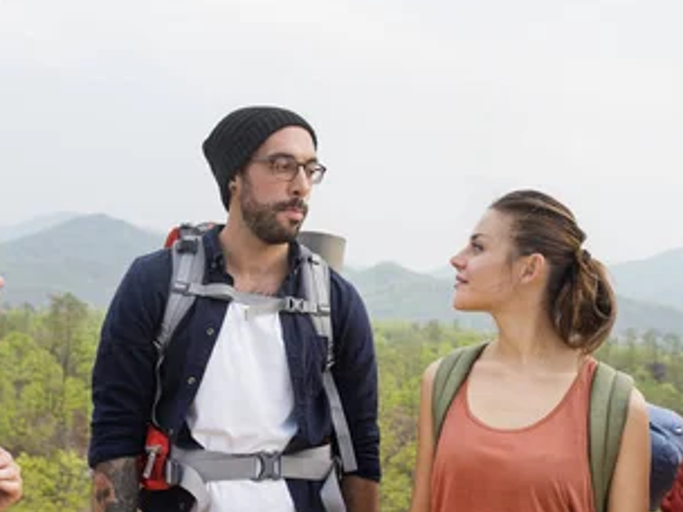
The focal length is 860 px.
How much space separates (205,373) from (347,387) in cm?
58

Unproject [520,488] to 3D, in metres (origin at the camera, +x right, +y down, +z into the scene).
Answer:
(0.54, 0.71, 2.61)

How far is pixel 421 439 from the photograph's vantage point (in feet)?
9.81

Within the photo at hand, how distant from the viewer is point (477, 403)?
9.40ft

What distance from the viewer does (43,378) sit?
118ft

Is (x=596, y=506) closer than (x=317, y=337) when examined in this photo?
Yes

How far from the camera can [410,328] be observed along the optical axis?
62.8 m

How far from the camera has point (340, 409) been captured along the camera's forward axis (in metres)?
3.28

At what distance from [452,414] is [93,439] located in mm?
1323

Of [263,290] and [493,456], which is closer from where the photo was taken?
[493,456]

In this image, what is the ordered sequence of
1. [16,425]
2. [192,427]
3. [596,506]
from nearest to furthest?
[596,506]
[192,427]
[16,425]

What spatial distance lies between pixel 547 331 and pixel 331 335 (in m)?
0.82

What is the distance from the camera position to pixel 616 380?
2.78 m

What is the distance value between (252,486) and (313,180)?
1186 millimetres

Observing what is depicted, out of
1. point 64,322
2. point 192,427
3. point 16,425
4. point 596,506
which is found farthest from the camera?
point 64,322

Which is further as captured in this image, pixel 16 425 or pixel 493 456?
pixel 16 425

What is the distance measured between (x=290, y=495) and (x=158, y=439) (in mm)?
522

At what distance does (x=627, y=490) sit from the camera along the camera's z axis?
262 cm

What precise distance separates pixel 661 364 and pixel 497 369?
48693mm

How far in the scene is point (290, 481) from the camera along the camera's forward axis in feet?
10.3

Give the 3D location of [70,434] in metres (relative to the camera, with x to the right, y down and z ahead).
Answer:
(-10.88, 7.18, 34.56)

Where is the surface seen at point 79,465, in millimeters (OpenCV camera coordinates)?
(-8281, 6649, 27211)

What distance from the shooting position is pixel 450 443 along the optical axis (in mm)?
2774
